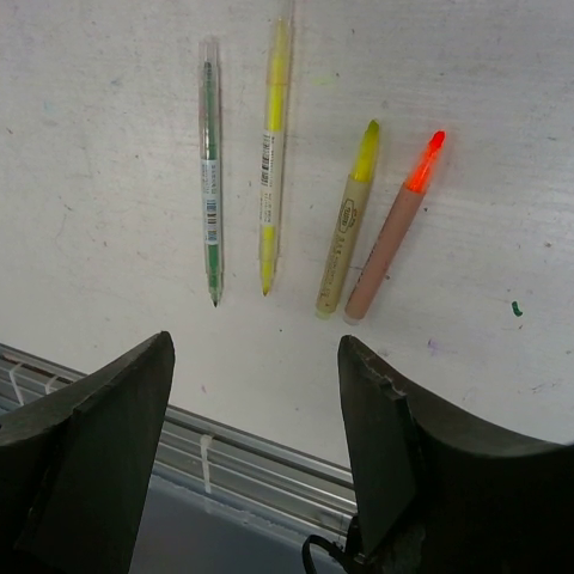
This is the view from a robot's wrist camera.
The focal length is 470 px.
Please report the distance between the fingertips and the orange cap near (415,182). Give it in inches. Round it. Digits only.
4
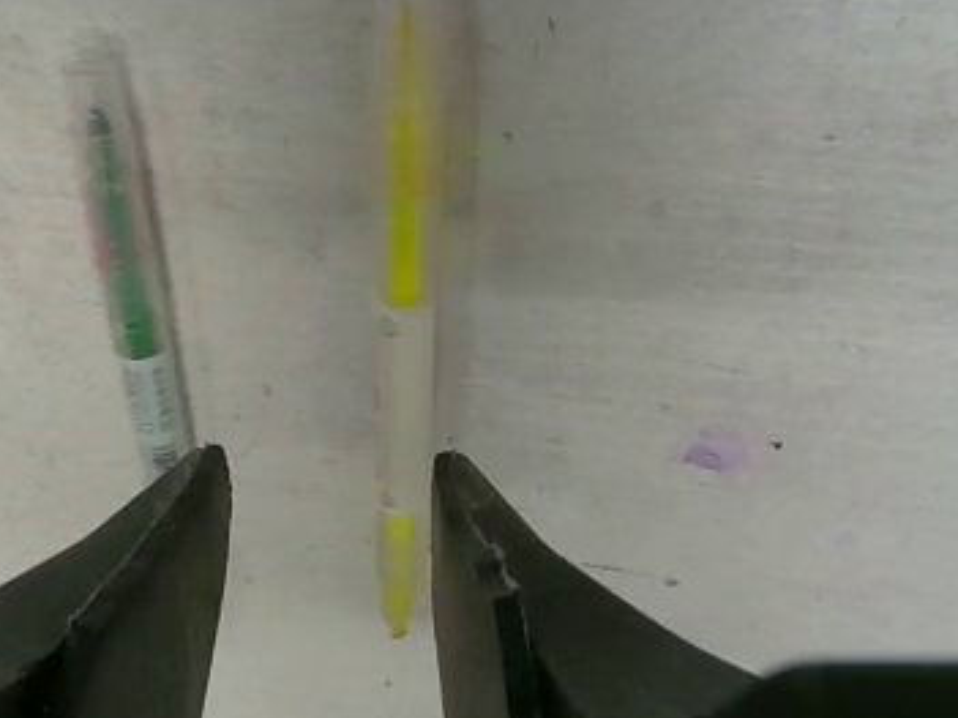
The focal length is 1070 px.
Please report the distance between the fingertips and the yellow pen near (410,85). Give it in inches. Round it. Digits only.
2
